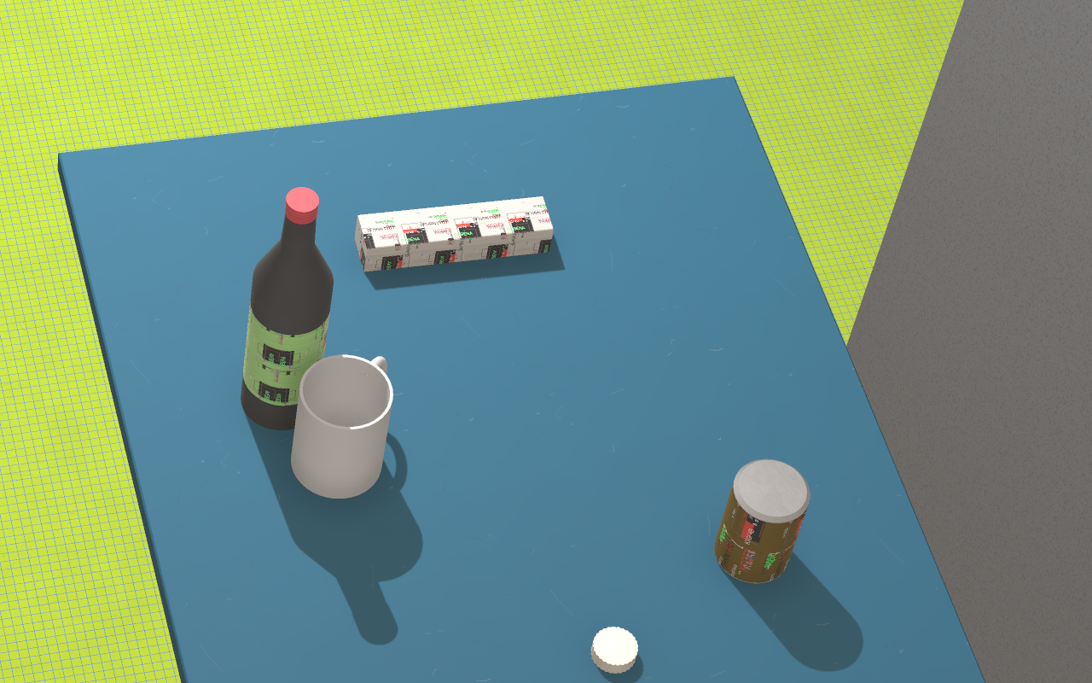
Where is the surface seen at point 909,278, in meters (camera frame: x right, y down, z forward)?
(0.431, -0.075, 3.732)

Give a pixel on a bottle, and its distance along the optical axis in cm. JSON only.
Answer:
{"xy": [286, 317], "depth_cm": 293.1}

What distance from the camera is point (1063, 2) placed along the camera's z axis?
3241mm

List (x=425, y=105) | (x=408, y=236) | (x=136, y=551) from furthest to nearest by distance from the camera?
(x=425, y=105), (x=136, y=551), (x=408, y=236)

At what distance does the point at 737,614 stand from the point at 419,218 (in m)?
0.537

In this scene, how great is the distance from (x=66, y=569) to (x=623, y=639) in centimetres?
94.4

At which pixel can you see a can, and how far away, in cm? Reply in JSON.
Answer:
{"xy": [762, 521], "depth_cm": 294.9}

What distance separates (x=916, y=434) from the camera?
377.2 cm

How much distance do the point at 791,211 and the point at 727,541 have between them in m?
1.222

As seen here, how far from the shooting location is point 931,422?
12.218ft

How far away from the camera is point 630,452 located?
311.0 cm

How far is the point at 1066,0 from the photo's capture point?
3.233 meters

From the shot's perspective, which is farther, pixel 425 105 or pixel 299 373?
pixel 425 105

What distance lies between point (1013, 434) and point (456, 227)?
28.07 inches

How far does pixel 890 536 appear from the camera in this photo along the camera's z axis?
10.138ft

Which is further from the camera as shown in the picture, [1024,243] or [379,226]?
[1024,243]

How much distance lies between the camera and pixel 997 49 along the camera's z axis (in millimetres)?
3409

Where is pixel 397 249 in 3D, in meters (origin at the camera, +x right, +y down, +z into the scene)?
(-0.150, -0.093, 3.191)

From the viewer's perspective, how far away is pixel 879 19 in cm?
441.0
